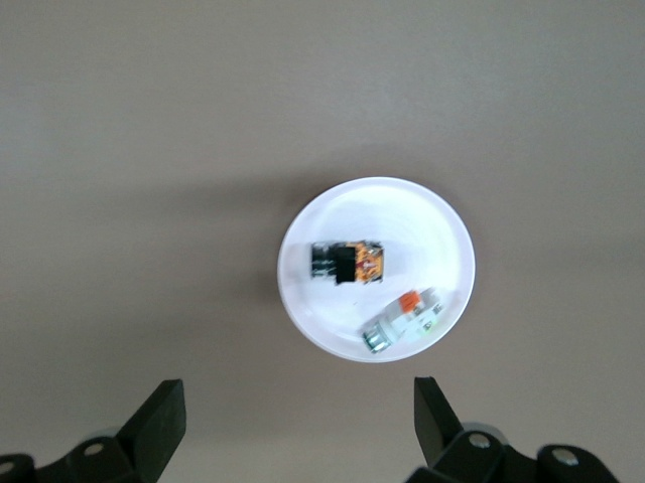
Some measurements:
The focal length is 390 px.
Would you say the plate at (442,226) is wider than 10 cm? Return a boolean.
True
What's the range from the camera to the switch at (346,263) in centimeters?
About 35.7 cm.
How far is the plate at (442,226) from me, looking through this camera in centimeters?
About 36.9 cm.
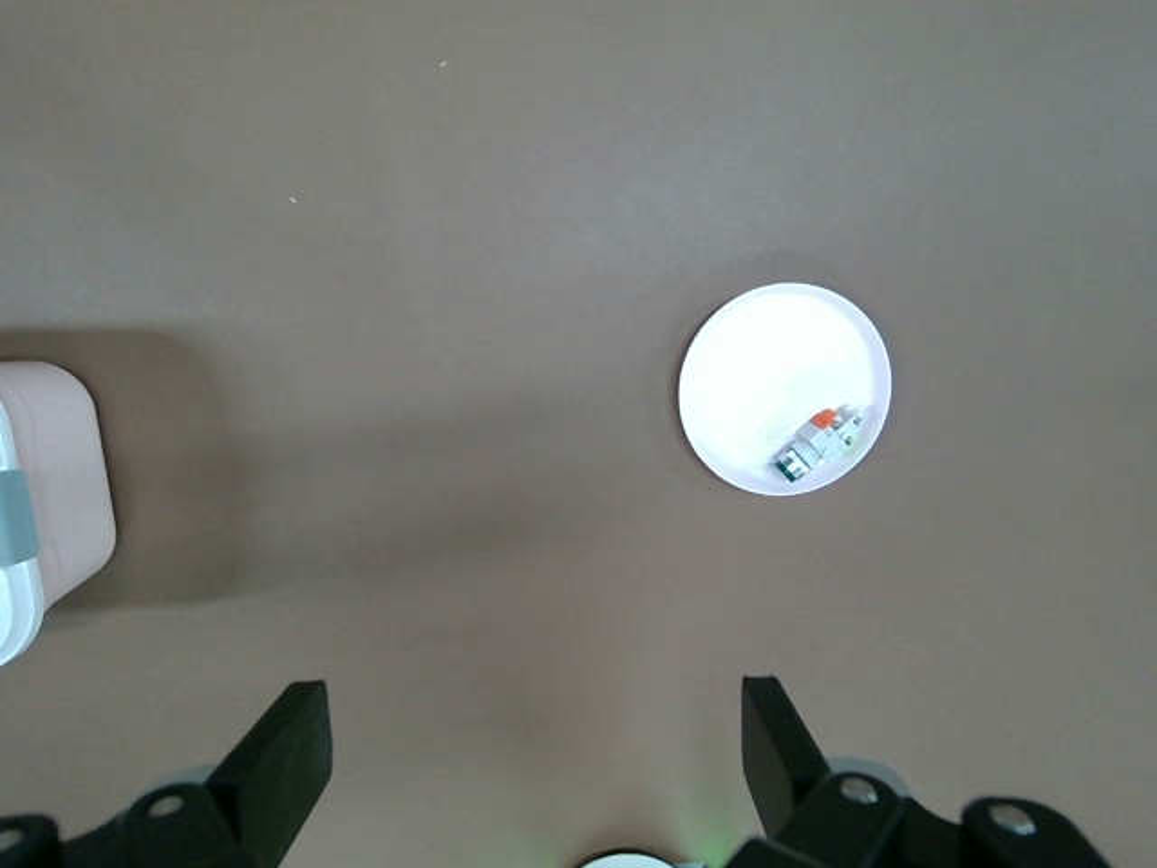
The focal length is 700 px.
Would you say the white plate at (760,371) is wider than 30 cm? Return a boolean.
False
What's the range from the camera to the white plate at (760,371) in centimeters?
About 61.3 cm.
